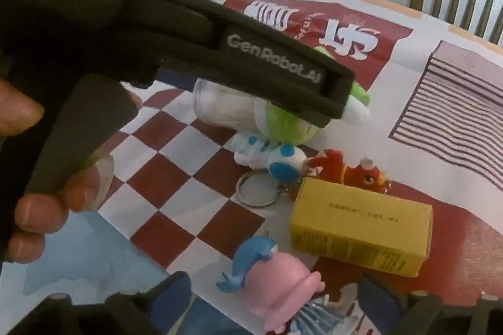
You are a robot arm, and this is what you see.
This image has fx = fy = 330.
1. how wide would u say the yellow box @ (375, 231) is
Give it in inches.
Something like 1.6 in.
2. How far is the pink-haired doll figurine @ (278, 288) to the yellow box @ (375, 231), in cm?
5.4 cm or so.
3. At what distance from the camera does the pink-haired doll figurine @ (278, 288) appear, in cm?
About 14.3 cm from the camera.
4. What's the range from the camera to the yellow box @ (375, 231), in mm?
It's roughly 153 mm from the lens.
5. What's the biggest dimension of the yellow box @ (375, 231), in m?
around 0.071 m
